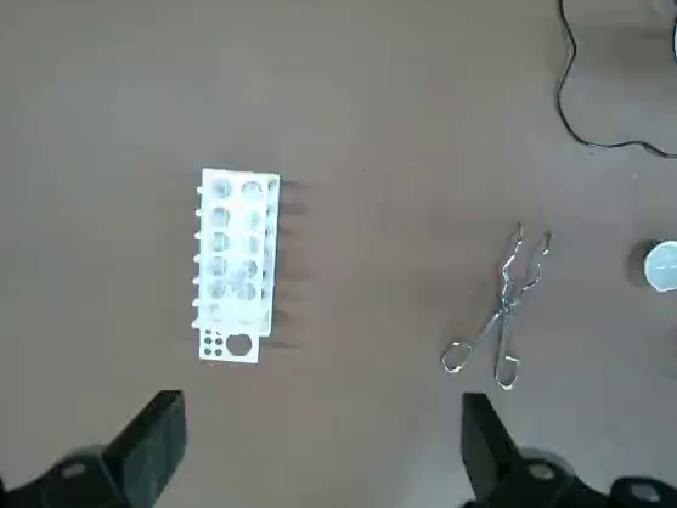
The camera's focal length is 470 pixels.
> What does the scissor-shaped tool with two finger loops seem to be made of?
It seems to be made of shiny metal.
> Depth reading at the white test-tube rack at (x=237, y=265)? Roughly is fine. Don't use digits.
Five hundred forty-four millimetres
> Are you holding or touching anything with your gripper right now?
No, the gripper isn't holding or touching anything.
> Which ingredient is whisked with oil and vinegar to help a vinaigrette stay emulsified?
Mustard
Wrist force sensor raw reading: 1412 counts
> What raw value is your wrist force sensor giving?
The wrist force sensor is giving a raw value of 1412 counts.
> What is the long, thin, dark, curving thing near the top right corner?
A cable or cord
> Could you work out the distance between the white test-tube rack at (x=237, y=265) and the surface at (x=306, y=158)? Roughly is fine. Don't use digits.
One hundred seventy-one millimetres
